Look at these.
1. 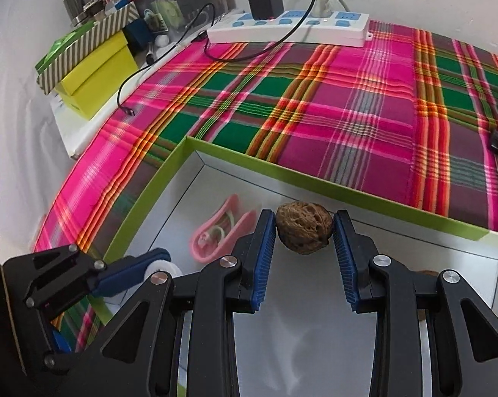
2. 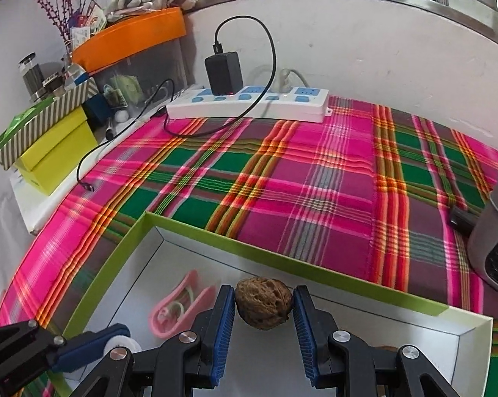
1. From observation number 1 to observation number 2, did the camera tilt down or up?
up
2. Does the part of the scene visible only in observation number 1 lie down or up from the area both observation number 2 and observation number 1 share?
down
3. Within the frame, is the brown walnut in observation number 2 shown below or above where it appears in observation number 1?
below
